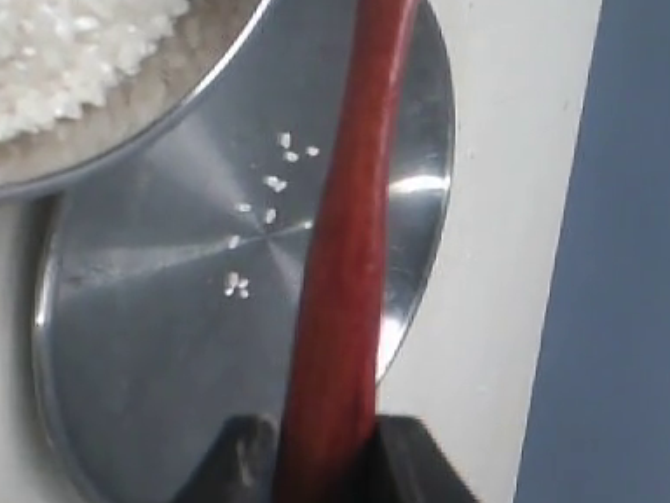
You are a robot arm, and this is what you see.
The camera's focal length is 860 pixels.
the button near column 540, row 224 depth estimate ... no button in this image
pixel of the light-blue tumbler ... not found
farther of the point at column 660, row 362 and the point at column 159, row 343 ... the point at column 660, row 362
